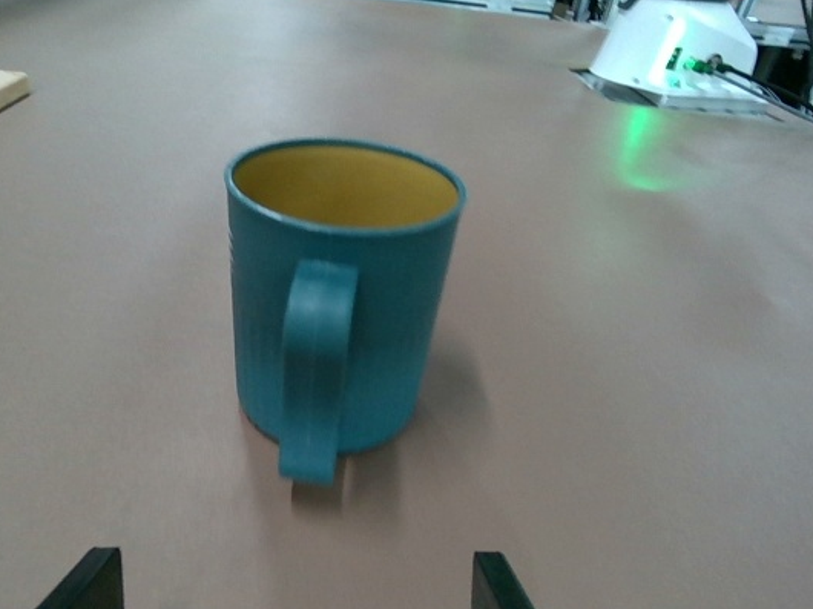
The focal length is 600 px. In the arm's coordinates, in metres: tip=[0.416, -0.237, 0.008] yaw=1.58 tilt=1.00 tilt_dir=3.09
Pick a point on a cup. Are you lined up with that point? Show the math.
Cup: pixel (342, 301)
Where the gripper would land if it went straight down: (298, 600)
Gap right in the picture: about 0.008 m
Gap up in the picture: about 0.042 m
Picture right, in the arm's axes = (cos(yaw), sin(yaw)) = (cos(1.58), sin(1.58)) = (-0.009, 1.000)
Picture up, in the arm's axes = (-sin(yaw), cos(yaw)) = (-1.000, -0.009)
Move = gap right * picture right + gap up * picture up = 0.008 * (-0.009, 1.000) + 0.042 * (-1.000, -0.009) = (-0.042, 0.008) m
Goal = tip + move = (0.416, -0.237) + (-0.042, 0.008) = (0.374, -0.229) m
Length of the move = sqrt((-0.042)^2 + 0.008^2) = 0.043 m
Lined up (within 0.02 m)? 0.043 >= 0.02, so no
